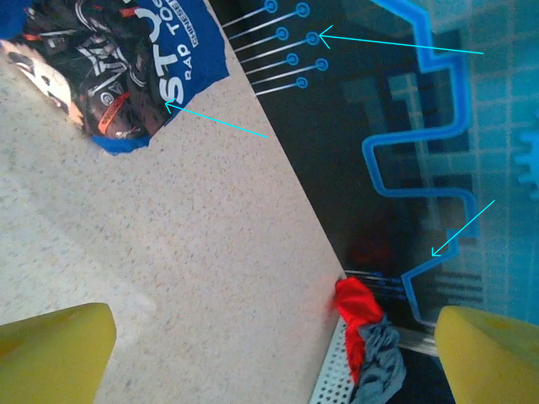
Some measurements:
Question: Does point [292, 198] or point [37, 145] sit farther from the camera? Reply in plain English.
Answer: Comparing how far point [292, 198] and point [37, 145] are from the camera, the farther is point [292, 198].

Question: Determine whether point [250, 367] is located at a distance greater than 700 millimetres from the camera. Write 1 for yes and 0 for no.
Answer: 0

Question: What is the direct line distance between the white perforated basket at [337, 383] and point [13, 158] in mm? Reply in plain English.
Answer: Straight-line distance, the white perforated basket at [337, 383] to point [13, 158]: 679 millimetres.

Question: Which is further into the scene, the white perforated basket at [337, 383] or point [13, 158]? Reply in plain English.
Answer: Depth comparison of the white perforated basket at [337, 383] and point [13, 158]: the farther is the white perforated basket at [337, 383].

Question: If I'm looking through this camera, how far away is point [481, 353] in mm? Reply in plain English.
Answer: The distance between the lens and point [481, 353] is 74 millimetres.

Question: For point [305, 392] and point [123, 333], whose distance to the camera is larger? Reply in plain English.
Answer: For point [305, 392] versus point [123, 333], the deeper object is point [305, 392].

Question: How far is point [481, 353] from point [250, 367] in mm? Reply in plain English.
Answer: The straight-line distance between point [481, 353] and point [250, 367] is 507 millimetres.

